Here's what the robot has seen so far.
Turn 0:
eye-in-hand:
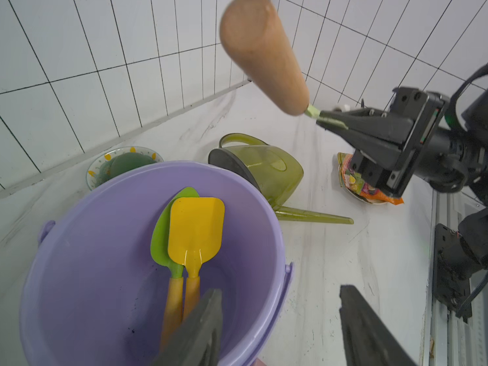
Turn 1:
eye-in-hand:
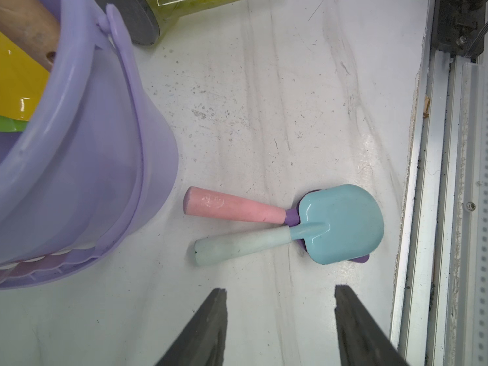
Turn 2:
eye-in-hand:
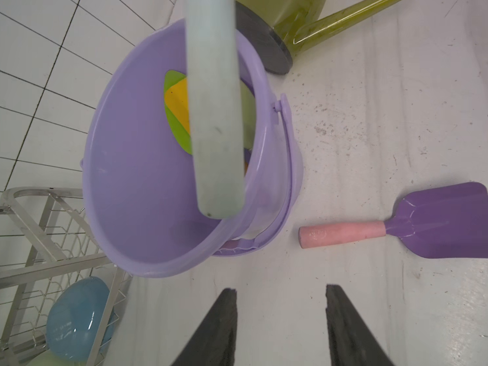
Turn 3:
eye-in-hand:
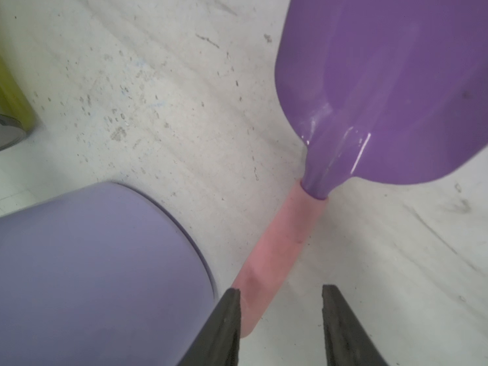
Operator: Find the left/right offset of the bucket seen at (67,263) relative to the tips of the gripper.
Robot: left by 0.103 metres
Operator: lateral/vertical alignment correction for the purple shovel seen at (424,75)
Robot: right by 0.049 metres and up by 0.082 metres
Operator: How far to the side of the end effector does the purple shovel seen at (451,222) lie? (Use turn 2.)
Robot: right by 0.187 metres
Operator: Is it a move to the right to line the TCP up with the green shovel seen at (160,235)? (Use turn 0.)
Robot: nope
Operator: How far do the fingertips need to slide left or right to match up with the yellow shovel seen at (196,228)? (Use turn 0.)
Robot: left by 0.089 metres
